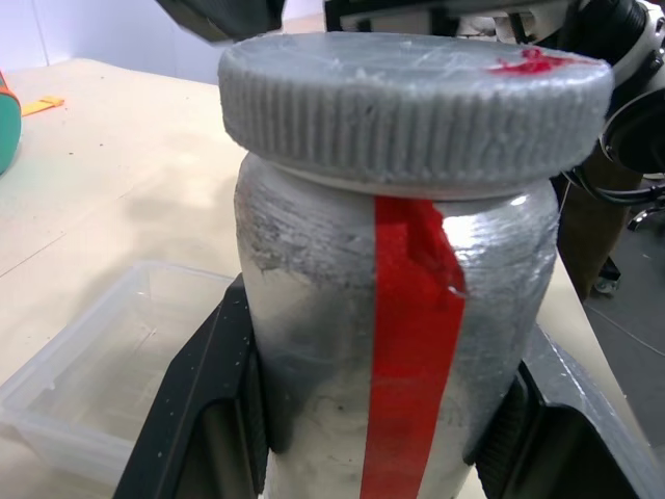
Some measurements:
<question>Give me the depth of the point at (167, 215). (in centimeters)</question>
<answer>The depth is 35.5 cm.</answer>
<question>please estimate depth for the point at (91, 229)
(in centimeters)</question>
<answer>Maybe 32.8 cm.</answer>
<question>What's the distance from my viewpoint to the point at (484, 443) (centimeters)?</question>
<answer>Depth: 6.9 cm.</answer>
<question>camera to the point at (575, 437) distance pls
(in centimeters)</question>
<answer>About 5.8 cm from the camera.</answer>
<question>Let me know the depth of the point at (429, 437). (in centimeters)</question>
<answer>6.1 cm or so.</answer>
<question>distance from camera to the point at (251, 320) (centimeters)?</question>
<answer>Close to 6.9 cm.</answer>
